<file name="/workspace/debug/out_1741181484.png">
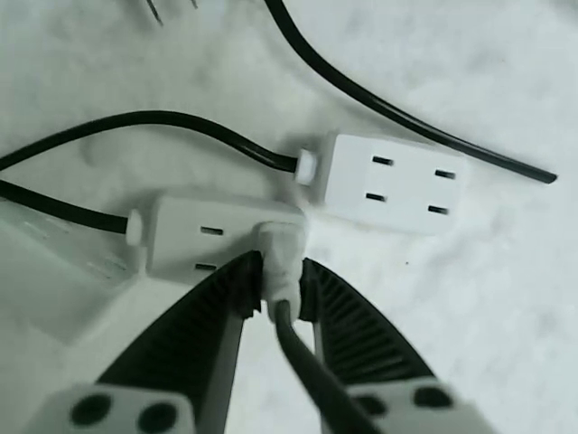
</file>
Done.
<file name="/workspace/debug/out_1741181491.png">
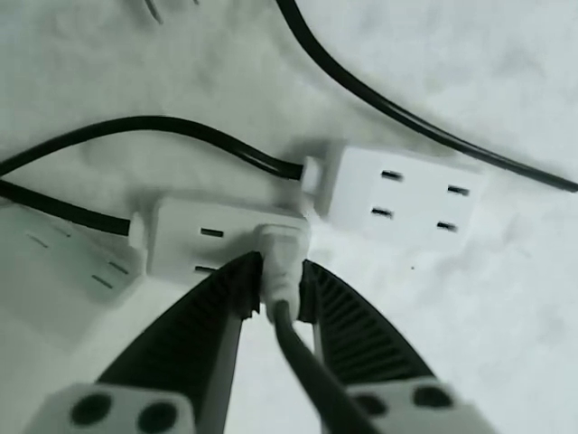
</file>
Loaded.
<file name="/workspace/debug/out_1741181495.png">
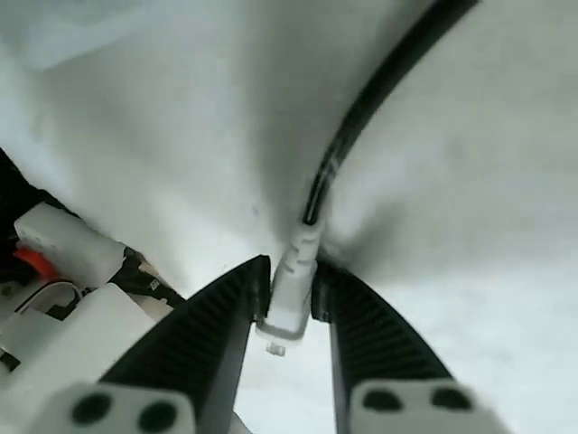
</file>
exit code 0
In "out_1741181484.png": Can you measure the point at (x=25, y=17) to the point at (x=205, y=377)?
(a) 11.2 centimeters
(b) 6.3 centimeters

a

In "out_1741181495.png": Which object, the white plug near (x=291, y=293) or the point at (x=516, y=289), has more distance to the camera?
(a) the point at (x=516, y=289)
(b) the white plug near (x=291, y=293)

b

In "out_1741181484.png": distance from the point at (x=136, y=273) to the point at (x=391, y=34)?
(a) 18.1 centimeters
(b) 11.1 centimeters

b

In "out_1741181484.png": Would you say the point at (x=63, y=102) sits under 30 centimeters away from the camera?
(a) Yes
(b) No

a

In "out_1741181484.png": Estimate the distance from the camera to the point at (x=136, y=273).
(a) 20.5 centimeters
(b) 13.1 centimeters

b

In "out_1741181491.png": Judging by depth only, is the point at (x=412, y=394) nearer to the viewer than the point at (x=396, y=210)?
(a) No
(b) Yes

b

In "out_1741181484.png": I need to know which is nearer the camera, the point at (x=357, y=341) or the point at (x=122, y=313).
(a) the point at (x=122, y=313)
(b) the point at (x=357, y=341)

b

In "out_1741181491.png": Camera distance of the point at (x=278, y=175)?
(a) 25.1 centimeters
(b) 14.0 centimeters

b

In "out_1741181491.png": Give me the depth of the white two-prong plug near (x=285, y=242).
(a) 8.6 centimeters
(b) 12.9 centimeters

b

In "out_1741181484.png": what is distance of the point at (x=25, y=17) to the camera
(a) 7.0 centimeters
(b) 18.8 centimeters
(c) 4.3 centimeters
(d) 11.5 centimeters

d

